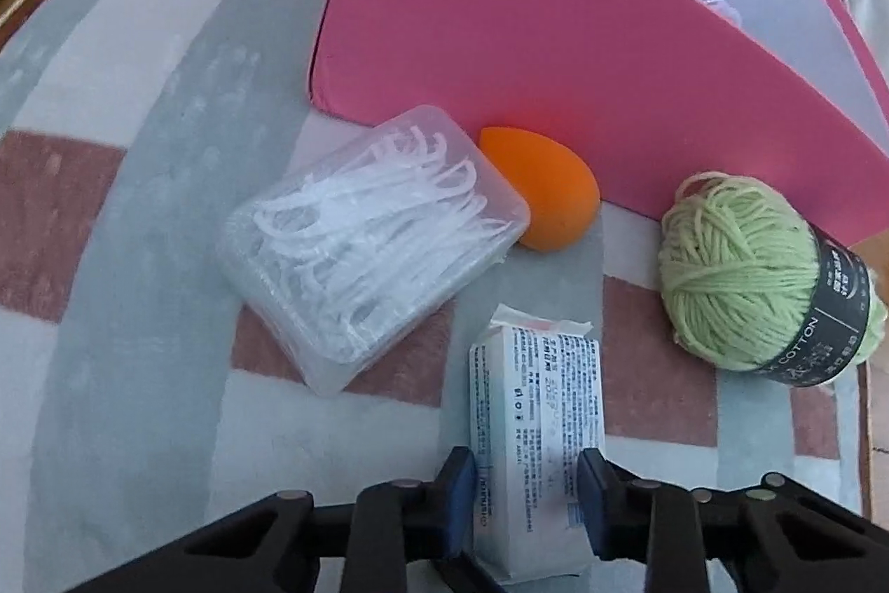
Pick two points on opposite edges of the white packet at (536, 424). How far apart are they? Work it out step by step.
Actual size ≈ 8.3 cm
Edges: (534, 317), (539, 578)
Size in pixels = √((539 − 534)² + (578 − 317)²) = 261 px
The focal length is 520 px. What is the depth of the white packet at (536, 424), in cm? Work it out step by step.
Depth = focal length × actual size / size in pixels = 520 × 8.3 / 261 = 16.5 cm
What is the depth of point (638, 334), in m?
0.221
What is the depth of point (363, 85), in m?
0.166
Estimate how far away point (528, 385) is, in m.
0.164
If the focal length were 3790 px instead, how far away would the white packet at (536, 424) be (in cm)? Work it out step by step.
Depth = focal length × actual size / size in pixels = 3790 × 8.3 / 261 = 120.5 cm
